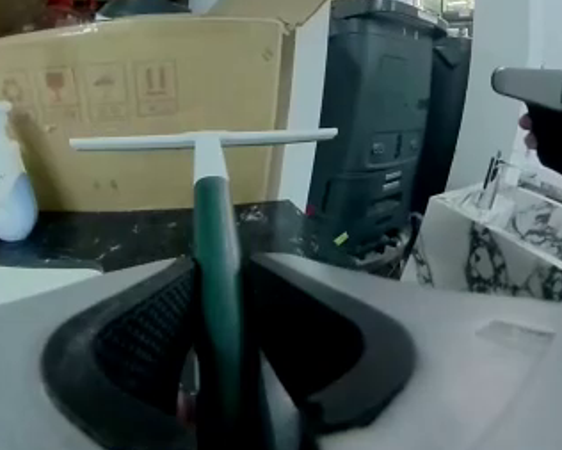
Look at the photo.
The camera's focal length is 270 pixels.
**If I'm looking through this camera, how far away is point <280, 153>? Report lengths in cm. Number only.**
68.3

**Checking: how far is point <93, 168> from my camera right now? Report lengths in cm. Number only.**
29.1

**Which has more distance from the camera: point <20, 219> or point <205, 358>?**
point <20, 219>

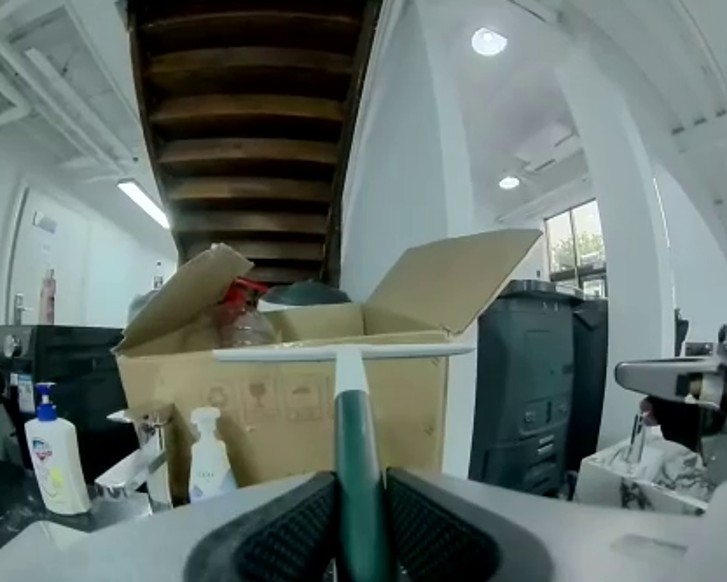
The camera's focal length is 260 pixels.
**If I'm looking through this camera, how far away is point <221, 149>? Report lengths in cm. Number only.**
148.8

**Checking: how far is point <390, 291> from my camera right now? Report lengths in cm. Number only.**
78.5

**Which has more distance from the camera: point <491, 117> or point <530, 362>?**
point <491, 117>

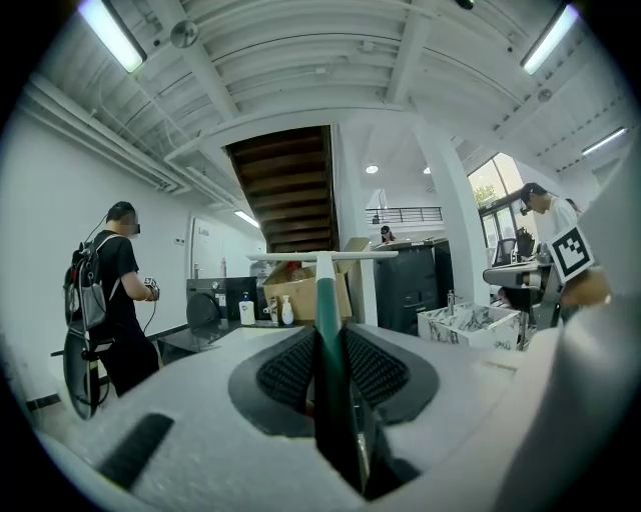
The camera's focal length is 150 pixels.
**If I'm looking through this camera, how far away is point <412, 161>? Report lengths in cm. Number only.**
444.7

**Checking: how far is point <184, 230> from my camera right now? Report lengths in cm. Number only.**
207.0

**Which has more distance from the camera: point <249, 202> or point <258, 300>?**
point <249, 202>

